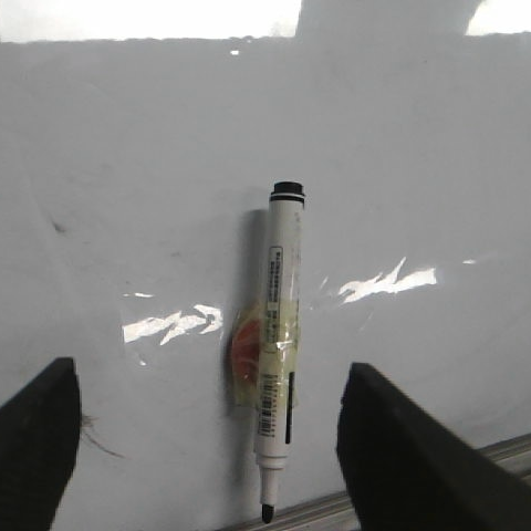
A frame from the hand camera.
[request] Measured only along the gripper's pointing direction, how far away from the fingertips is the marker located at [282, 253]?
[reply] approximately 11.7 centimetres
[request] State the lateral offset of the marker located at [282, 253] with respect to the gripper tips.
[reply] 3.1 centimetres right
